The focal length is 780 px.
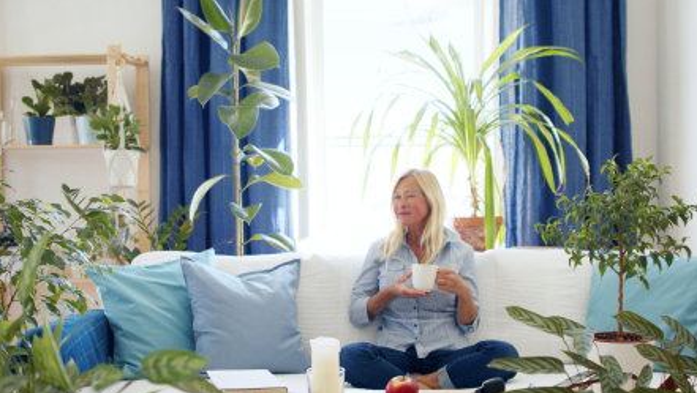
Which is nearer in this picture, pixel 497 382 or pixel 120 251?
pixel 497 382

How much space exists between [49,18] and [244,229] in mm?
1463

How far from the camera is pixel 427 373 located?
2.45 metres

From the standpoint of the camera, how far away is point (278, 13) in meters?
3.70

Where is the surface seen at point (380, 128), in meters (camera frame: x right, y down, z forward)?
(0.15, -0.31, 3.60)

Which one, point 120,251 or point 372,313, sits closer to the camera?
point 372,313

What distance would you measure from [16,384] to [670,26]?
11.1ft

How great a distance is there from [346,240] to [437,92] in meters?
0.87

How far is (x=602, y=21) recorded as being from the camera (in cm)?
353

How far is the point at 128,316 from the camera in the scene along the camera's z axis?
241 cm

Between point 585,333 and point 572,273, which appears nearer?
point 585,333

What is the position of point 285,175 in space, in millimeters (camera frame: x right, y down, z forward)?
(-260, -85, 3247)

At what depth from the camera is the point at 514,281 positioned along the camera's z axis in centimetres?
265

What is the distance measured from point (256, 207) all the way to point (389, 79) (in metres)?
1.06

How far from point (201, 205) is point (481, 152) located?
1.35 m

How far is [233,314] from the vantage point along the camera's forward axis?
2.42m

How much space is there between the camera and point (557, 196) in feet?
11.5

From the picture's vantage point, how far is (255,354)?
241 centimetres

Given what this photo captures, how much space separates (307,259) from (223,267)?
0.29m

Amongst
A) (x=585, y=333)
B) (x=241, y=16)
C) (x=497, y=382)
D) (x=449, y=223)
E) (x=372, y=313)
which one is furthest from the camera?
(x=449, y=223)

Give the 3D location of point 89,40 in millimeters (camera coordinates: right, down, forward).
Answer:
(-1276, -772, 3943)

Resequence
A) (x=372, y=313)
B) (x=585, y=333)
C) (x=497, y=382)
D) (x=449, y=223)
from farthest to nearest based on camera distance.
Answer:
1. (x=449, y=223)
2. (x=372, y=313)
3. (x=497, y=382)
4. (x=585, y=333)

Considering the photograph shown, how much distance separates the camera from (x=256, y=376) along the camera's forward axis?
1734 mm
